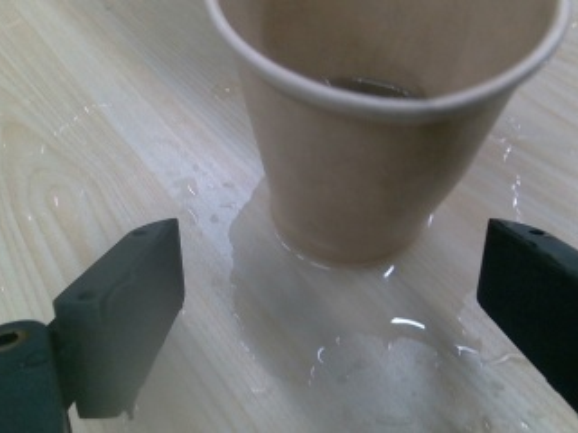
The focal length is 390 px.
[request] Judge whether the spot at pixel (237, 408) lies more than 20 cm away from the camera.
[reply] no
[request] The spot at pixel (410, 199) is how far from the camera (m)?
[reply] About 0.093 m.
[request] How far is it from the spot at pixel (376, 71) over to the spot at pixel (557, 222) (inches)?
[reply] Looks like 3.3 in.
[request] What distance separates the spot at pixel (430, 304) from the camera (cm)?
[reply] I'd estimate 12.5 cm.
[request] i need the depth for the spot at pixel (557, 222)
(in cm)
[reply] Looks like 13.7 cm.
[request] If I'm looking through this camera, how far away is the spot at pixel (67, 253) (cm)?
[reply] About 14.4 cm.
